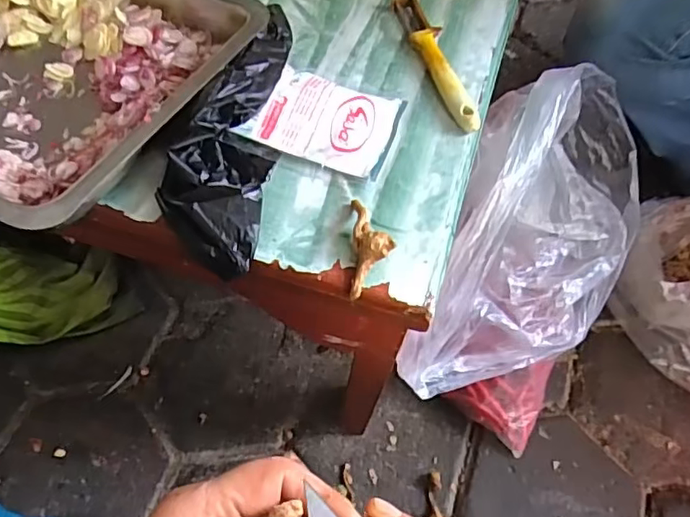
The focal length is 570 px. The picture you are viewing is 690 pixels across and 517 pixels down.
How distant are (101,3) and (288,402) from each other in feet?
1.549

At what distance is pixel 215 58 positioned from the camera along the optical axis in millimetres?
422

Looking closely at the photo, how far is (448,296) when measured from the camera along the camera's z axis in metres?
0.521

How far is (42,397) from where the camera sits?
0.668 m

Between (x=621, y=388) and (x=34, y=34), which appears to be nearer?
(x=34, y=34)

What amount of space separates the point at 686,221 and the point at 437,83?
51.0 centimetres

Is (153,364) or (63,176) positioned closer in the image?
(63,176)

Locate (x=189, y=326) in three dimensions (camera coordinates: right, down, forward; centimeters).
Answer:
(-20.5, 9.0, 74.6)

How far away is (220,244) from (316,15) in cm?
27.8

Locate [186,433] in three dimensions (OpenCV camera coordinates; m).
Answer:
(-0.186, 0.206, 0.663)

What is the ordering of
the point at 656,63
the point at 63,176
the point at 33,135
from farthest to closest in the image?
the point at 656,63
the point at 33,135
the point at 63,176

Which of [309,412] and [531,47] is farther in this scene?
[531,47]

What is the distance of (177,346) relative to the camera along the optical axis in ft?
2.374

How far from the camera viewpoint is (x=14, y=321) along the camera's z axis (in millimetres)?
679

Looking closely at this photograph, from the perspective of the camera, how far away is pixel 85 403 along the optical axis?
672 mm

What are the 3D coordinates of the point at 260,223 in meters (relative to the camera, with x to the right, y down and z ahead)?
(-0.061, -0.025, 0.409)

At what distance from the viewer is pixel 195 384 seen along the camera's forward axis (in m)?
0.696

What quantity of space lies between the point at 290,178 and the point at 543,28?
87.0 centimetres

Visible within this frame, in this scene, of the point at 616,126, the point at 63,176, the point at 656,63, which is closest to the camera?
the point at 63,176

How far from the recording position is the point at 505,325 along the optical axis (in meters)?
0.566

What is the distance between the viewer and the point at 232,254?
1.249 feet

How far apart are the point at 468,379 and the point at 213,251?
1.136 feet

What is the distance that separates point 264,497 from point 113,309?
56.1 cm
